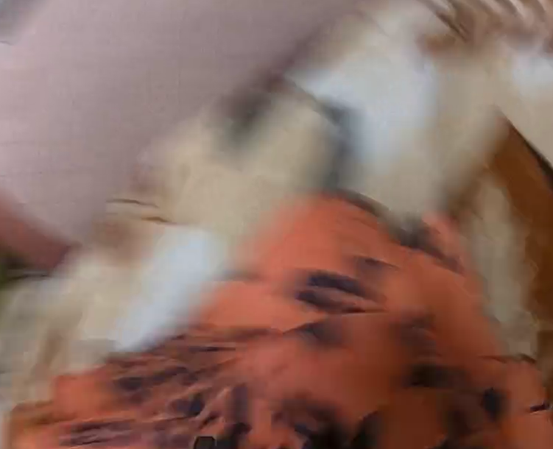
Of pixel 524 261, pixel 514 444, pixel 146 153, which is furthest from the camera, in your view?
pixel 146 153

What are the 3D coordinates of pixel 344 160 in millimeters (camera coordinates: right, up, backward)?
(37, 36, -243)

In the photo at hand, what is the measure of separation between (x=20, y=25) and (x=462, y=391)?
0.495 meters

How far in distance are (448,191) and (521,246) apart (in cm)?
4.4

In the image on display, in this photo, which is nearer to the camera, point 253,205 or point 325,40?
point 253,205

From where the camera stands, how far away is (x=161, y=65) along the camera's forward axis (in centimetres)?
35.8

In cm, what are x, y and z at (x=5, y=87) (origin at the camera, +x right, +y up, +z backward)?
(-26.3, 15.3, -38.2)

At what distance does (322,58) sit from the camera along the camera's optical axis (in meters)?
0.314

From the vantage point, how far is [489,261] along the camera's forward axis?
0.168 metres

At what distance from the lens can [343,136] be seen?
253mm

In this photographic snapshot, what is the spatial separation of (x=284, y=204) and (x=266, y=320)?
0.301 feet

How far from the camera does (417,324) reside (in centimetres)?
13.8

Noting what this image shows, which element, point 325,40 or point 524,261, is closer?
point 524,261

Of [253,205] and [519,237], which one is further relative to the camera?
[253,205]

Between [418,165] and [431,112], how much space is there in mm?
34

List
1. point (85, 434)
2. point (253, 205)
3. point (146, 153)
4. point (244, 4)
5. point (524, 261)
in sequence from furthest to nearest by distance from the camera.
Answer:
point (146, 153)
point (244, 4)
point (253, 205)
point (85, 434)
point (524, 261)

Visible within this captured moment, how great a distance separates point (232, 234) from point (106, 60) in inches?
8.31

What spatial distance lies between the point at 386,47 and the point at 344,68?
33mm

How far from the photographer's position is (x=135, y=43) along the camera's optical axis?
35.0 centimetres

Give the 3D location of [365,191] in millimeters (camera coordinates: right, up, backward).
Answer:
(44, 18, -224)

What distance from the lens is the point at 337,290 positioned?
6.25 inches

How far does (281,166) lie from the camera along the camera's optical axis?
0.275 metres

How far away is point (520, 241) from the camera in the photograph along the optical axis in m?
0.164
